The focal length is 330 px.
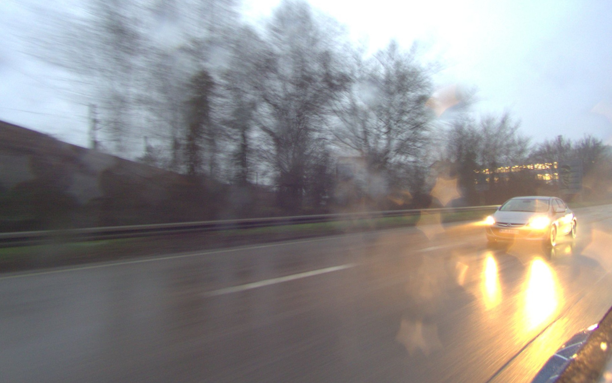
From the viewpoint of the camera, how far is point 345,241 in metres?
10.6

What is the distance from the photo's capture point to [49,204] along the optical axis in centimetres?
1024

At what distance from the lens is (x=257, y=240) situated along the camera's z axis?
10587mm

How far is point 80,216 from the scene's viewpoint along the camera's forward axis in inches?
407

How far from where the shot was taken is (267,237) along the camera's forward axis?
1123cm

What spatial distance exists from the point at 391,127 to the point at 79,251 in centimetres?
2209

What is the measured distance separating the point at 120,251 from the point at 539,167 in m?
46.2

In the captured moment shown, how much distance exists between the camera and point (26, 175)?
10.5 meters

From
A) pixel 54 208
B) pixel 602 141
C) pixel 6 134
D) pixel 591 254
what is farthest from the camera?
pixel 602 141

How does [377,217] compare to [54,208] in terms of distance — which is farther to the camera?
[377,217]

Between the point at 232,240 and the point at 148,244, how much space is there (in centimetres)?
241

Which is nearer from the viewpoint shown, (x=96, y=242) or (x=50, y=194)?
(x=96, y=242)

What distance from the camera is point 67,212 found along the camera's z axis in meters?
9.98

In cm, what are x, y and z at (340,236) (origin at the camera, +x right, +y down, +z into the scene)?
(124, 156, 1217)

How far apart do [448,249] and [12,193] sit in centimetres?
1217

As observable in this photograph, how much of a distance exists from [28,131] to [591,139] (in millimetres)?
83867

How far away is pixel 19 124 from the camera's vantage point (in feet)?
62.2

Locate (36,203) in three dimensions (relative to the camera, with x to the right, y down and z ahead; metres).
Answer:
(-8.21, 0.34, 9.92)

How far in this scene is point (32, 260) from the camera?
702cm

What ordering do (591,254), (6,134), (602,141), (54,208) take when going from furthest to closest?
(602,141)
(6,134)
(54,208)
(591,254)

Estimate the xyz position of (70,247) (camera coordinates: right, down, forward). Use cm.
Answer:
(-582, 134, 808)

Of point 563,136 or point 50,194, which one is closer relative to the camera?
point 50,194

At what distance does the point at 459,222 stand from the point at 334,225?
24.3ft
